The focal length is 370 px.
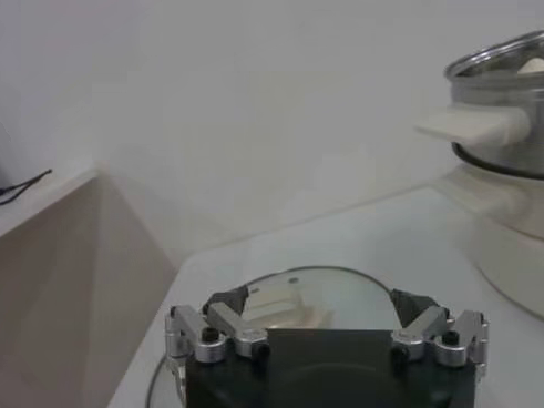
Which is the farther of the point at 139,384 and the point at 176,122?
the point at 176,122

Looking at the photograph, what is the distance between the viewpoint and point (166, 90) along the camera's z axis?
0.594m

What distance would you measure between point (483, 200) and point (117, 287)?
686mm

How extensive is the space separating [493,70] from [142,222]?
597 mm

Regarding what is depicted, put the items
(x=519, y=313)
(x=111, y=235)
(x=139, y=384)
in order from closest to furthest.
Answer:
1. (x=519, y=313)
2. (x=139, y=384)
3. (x=111, y=235)

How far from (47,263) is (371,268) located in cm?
61.7

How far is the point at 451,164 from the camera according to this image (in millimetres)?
606

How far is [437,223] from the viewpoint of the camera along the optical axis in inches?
20.06

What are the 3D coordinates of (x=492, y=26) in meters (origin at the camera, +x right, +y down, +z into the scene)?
(0.332, -0.268, 0.516)

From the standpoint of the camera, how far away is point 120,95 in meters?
0.603

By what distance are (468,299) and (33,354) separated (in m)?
0.873

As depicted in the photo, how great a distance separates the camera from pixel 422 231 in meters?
0.506

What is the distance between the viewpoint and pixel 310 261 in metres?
0.533

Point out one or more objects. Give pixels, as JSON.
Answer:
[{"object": "glass lid", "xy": [338, 286]}]

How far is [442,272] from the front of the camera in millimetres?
414

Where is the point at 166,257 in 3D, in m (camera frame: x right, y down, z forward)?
(-0.198, 0.102, 0.713)

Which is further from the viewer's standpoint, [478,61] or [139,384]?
[139,384]

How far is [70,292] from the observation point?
2.480 feet
